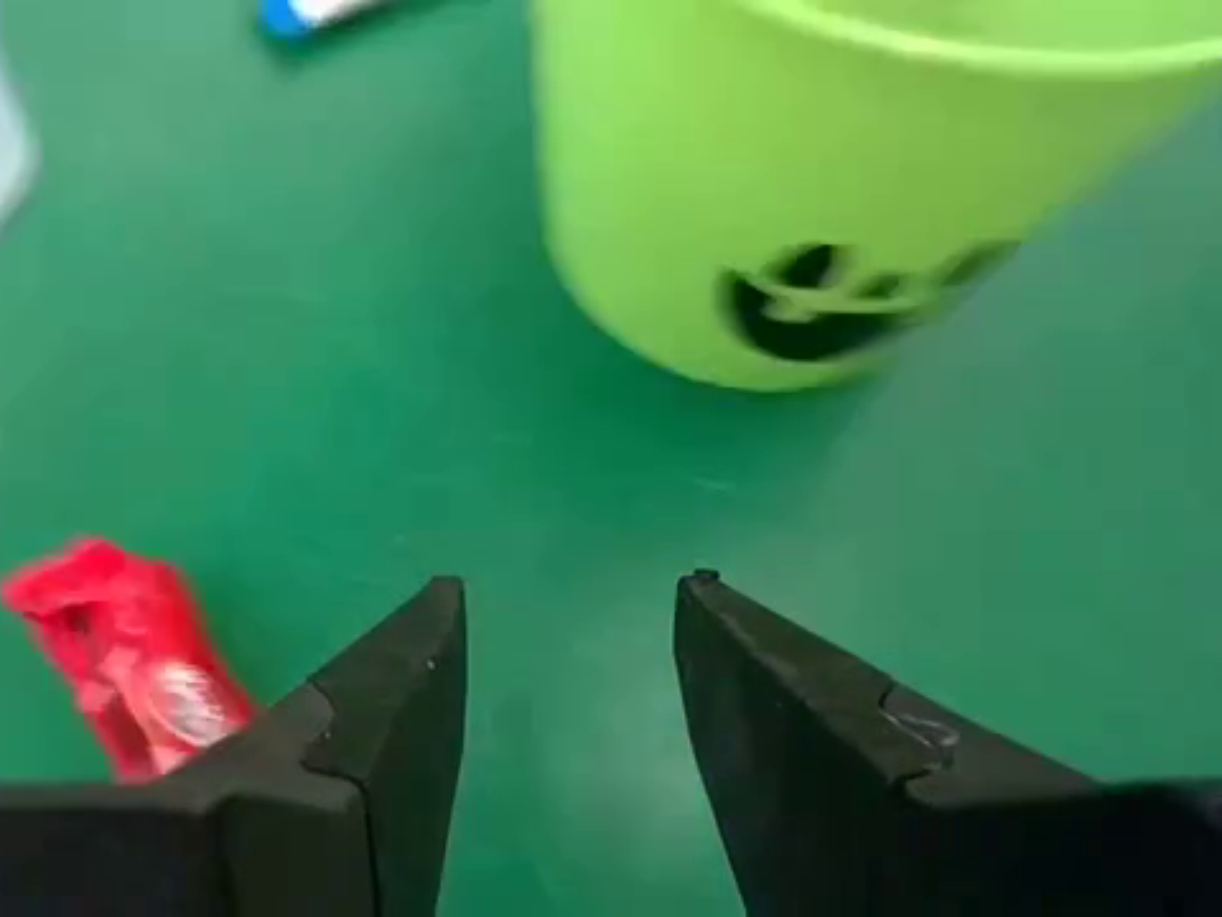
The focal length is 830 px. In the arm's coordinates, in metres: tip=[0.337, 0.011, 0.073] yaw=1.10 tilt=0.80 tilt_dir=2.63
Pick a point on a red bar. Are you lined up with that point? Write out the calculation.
Red bar: pixel (133, 655)
Going straight down, the gripper lands at: (530, 712)
Gap right in the image ≈ -0.081 m
Gap up in the image ≈ 0.008 m
Image right, in the arm's axes = (cos(yaw), sin(yaw)) = (cos(1.10), sin(1.10)) = (0.454, 0.891)
Image up, in the arm's axes = (-sin(yaw), cos(yaw)) = (-0.891, 0.454)
Move = gap right × image right + gap up × image up = -0.081 × (0.454, 0.891) + 0.008 × (-0.891, 0.454) = (-0.044, -0.069) m
New position = tip + move = (0.337, 0.011) + (-0.044, -0.069) = (0.293, -0.058) m
Length of the move = √((-0.044)² + (-0.069)²) = 0.082 m
Lined up (within 0.02 m)? 0.082 ≥ 0.02, so no
